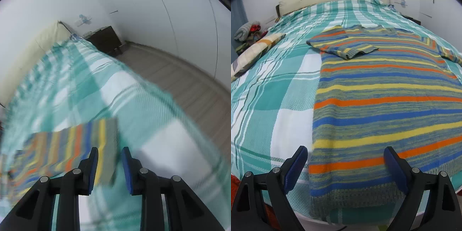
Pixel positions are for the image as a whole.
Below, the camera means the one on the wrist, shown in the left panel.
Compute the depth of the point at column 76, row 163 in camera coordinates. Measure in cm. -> Roughly 16.2 cm
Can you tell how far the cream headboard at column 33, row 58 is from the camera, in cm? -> Roughly 100.5 cm
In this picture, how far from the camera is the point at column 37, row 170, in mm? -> Roughly 208 mm
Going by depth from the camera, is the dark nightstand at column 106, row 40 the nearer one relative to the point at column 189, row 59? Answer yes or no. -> No
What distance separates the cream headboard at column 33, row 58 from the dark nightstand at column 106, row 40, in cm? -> Roughly 99.1 cm
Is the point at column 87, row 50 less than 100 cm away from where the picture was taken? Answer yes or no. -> Yes
